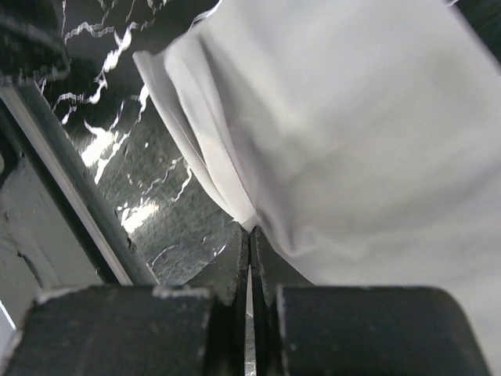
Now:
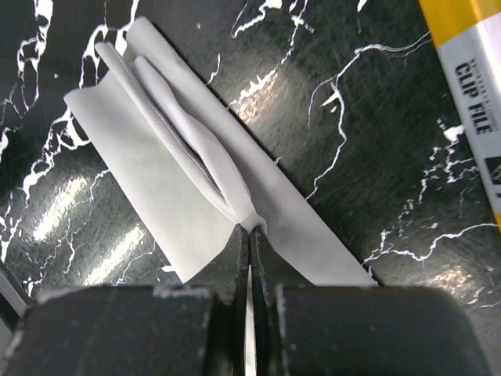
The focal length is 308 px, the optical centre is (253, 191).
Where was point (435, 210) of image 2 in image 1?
out of view
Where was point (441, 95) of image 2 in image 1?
out of view
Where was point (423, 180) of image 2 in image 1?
out of view
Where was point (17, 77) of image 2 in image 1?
out of view
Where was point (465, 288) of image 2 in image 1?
out of view
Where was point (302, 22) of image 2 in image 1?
out of view
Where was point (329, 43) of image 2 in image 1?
out of view
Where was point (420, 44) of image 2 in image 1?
out of view
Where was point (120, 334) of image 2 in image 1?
on the gripper
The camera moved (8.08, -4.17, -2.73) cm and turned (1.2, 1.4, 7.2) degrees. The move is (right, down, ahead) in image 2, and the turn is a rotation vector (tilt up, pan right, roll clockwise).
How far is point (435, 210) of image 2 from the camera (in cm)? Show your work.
In image 1: out of view, so can't triangulate
Depth ≈ 13.3 cm
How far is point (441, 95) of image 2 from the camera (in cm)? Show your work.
In image 1: out of view, so can't triangulate
Depth ≈ 12.4 cm
